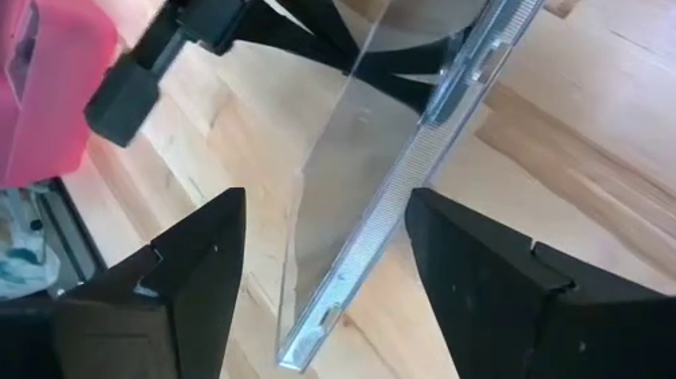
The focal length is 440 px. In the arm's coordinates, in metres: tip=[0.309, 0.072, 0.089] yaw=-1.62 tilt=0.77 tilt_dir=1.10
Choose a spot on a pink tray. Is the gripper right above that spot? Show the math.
Pink tray: at (48, 24)
Spot straight below the gripper: (480, 167)
Gap right in the image ≈ -0.307 m
Gap up in the image ≈ 0.089 m
Image right, in the arm's axes = (cos(yaw), sin(yaw)) = (cos(-1.62), sin(-1.62)) = (-0.049, -0.999)
Image up, in the arm's axes = (-sin(yaw), cos(yaw)) = (0.999, -0.049)
Move = gap right × image right + gap up × image up = -0.307 × (-0.049, -0.999) + 0.089 × (0.999, -0.049) = (0.104, 0.302) m
New position = tip + move = (0.309, 0.072) + (0.104, 0.302) = (0.413, 0.374) m
Distance to move = √(0.104² + 0.302²) = 0.319 m
Lined up (within 0.02 m)? 0.319 ≥ 0.02, so no
